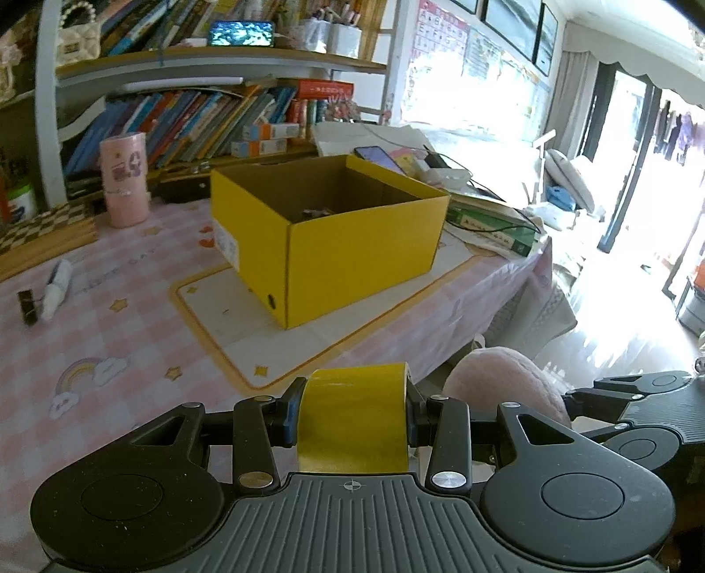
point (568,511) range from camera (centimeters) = 4
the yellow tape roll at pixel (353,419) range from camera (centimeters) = 10
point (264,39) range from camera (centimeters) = 57
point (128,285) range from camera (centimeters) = 36
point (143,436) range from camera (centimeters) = 7
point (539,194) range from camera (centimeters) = 221
